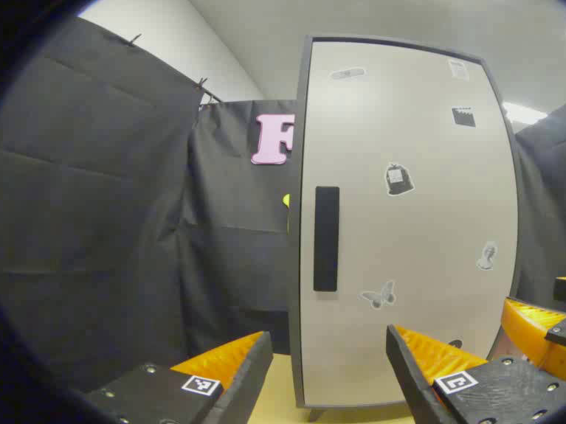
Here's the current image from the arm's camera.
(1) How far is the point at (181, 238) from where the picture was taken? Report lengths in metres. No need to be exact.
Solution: 1.04 metres
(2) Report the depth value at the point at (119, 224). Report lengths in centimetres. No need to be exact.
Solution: 77 centimetres
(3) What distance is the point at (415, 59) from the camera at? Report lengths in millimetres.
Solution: 312 millimetres
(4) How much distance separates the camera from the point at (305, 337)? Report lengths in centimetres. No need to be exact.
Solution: 30 centimetres
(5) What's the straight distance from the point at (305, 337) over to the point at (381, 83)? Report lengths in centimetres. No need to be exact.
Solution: 47 centimetres
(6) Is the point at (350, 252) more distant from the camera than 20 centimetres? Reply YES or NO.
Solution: YES
